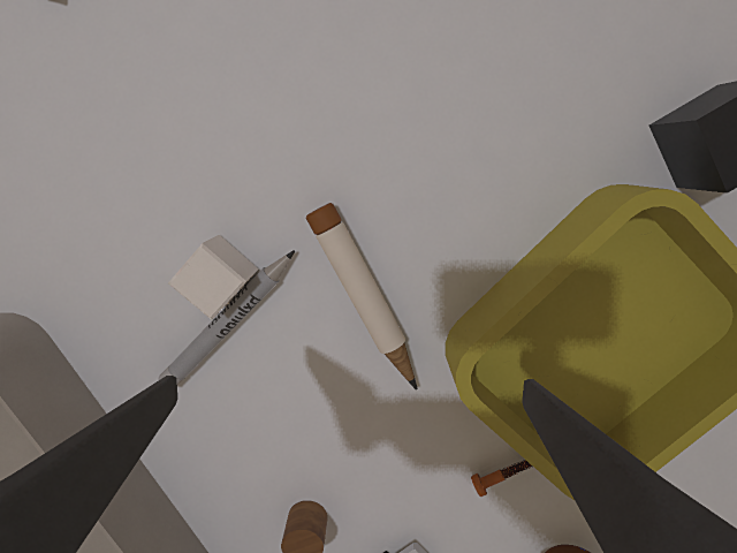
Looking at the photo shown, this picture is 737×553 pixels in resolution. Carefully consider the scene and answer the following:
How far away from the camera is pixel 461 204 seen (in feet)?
0.730

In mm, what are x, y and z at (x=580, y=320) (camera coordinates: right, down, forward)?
(105, 22, 233)

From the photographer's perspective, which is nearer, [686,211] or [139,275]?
[686,211]

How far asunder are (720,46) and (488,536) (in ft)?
0.888

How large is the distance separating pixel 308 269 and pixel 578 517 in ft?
0.680

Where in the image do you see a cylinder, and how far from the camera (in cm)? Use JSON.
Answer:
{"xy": [305, 528], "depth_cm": 24.5}

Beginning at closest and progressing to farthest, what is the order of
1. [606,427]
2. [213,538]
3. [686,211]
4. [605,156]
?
[686,211] < [605,156] < [606,427] < [213,538]

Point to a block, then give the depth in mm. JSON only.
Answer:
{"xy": [701, 141], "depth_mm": 185}

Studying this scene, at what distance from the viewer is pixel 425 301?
235 mm

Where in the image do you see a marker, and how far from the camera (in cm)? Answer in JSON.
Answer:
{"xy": [361, 287], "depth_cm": 21.8}

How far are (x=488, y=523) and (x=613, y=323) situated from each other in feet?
0.437

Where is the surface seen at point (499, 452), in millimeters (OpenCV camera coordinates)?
(71, 96, 256)

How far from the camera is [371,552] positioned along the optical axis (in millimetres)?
273

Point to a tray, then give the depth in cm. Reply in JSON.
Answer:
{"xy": [609, 328], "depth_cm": 23.4}

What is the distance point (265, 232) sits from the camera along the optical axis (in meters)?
0.227

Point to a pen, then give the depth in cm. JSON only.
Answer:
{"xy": [227, 319], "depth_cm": 22.8}

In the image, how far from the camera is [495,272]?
23.0 centimetres

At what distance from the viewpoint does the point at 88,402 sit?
24.5cm

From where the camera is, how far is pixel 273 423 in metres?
0.253

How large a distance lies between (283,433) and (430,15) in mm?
217

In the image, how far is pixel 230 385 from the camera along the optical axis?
0.812ft

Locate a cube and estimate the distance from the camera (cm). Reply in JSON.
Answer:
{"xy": [213, 275], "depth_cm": 20.7}

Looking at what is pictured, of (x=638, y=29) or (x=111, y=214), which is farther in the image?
(x=111, y=214)
